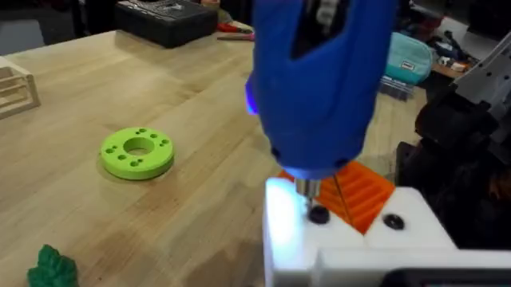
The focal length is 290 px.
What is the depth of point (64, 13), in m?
2.905
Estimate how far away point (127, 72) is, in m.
0.565
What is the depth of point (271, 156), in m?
0.454
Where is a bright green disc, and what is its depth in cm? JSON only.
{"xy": [137, 150], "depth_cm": 39.6}
